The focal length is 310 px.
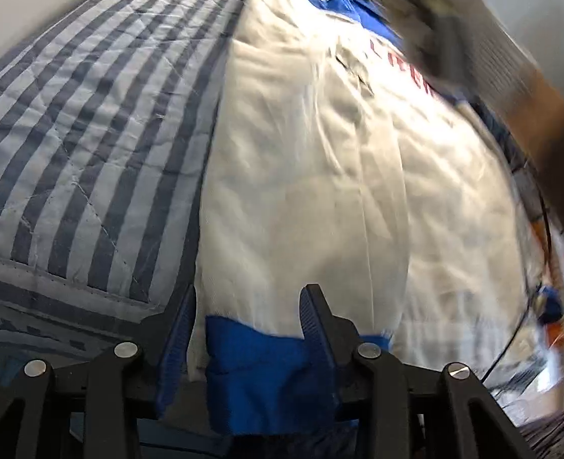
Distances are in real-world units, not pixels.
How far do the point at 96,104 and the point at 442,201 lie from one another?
38.0cm

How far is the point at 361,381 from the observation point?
72 millimetres

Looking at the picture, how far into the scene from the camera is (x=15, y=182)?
119 mm

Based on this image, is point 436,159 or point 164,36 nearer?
point 164,36

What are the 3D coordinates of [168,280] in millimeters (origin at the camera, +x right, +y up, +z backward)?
(-58, -27, -151)

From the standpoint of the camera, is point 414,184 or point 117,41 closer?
point 117,41

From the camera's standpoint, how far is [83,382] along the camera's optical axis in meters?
0.062

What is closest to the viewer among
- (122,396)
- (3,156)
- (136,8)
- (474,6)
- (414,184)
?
(122,396)

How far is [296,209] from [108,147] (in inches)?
4.68

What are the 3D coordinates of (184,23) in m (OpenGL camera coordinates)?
(-0.093, 0.206, -0.249)

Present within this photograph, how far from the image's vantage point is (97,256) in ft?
0.443

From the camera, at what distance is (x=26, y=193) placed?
0.122 meters

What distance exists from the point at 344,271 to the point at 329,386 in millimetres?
104

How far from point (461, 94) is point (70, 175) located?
29.5cm

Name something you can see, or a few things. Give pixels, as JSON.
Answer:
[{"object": "cream jacket", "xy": [311, 196]}]

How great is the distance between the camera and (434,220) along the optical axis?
12.91 inches

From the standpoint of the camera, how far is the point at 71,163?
0.144 metres

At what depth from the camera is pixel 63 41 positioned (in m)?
0.162
